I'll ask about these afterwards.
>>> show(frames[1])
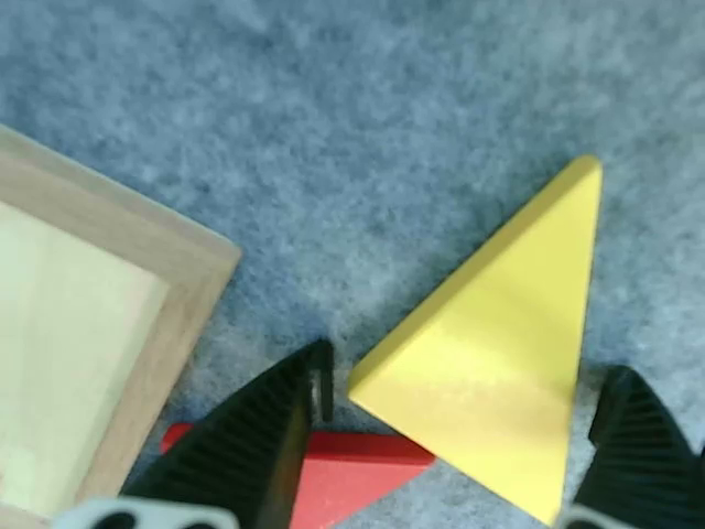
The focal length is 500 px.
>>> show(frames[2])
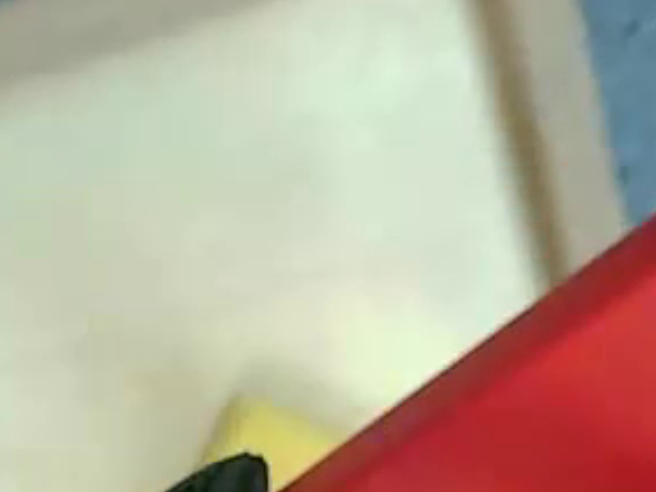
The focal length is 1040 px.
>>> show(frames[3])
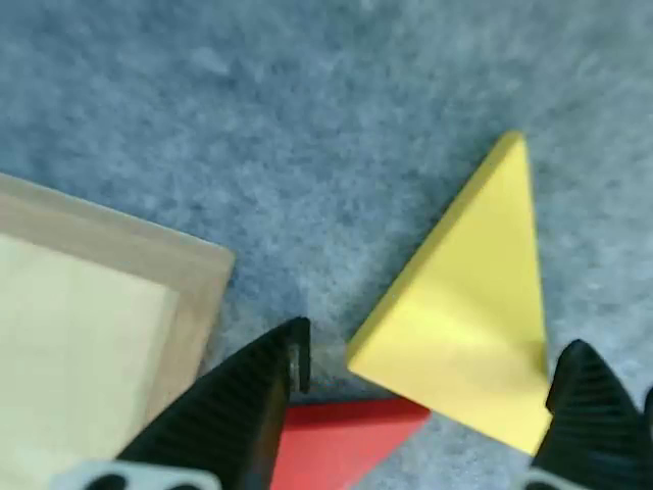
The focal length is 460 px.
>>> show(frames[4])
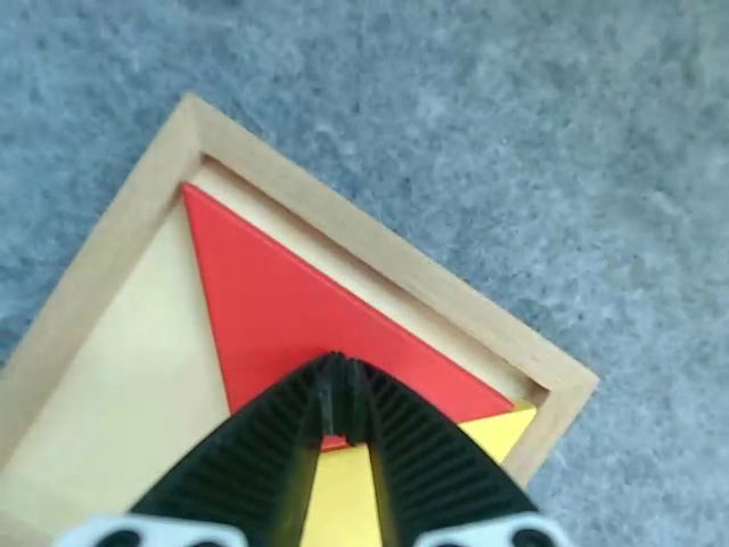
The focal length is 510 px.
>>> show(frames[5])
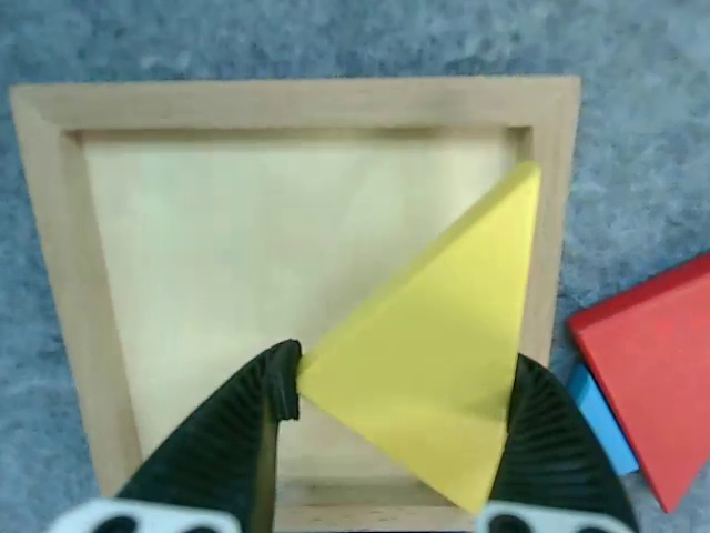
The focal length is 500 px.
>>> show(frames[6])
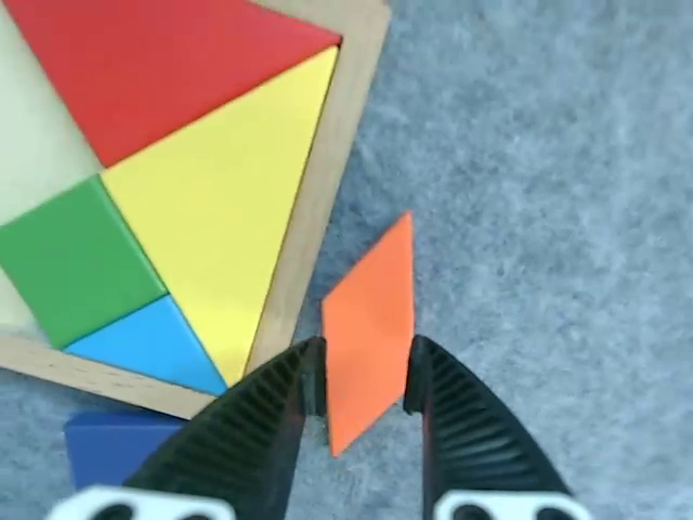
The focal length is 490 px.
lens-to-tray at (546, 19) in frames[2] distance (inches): 6.0
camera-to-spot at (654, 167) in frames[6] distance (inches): 5.2
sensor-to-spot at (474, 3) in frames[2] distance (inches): 6.1
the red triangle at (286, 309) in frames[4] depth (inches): 4.8
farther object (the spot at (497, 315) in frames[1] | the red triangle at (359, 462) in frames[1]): red triangle at (359, 462) in frames[1]
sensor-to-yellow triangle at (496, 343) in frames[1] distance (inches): 4.1
